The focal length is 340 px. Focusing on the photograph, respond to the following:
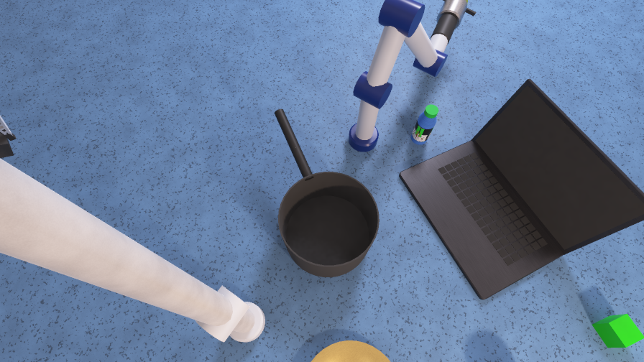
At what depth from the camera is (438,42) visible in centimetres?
83.5

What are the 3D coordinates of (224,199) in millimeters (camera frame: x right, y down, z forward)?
(-233, 44, 812)

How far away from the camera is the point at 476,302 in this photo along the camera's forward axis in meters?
0.709

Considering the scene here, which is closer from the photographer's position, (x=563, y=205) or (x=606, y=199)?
(x=606, y=199)

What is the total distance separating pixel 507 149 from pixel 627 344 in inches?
17.10

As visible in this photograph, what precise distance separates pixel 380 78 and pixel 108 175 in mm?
689

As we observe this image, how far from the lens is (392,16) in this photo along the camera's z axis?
1.956 feet

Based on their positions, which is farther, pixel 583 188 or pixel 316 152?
pixel 316 152

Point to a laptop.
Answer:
(522,193)

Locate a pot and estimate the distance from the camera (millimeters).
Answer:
(325, 217), 789 millimeters

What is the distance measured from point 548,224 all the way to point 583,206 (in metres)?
0.088

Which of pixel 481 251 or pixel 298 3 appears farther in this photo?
pixel 298 3

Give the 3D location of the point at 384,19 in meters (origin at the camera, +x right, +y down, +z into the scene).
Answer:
(0.111, -0.289, 0.609)

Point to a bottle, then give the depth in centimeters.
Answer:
(425, 125), 81.1 centimeters

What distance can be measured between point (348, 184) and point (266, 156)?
0.807ft

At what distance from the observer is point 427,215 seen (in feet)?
2.571

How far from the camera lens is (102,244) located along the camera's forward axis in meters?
0.237

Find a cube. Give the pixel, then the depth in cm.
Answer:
(618,331), 64.4 cm

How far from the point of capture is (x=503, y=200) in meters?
0.799

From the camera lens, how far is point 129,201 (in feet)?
2.653

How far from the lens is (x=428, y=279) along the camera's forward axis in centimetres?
73.0
